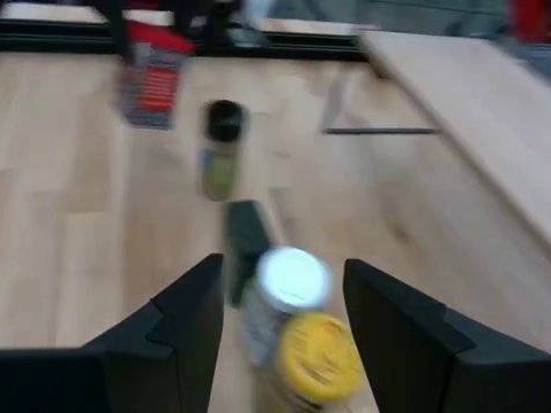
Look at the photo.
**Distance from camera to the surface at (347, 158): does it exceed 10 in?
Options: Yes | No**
Yes

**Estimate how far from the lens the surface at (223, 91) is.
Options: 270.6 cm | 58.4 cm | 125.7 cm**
58.4 cm

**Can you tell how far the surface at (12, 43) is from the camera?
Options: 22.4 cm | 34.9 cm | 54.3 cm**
54.3 cm

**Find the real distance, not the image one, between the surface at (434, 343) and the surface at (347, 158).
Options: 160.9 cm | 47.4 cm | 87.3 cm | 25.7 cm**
47.4 cm

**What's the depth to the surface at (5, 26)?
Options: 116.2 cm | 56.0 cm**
56.0 cm

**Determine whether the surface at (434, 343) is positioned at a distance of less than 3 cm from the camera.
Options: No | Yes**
No

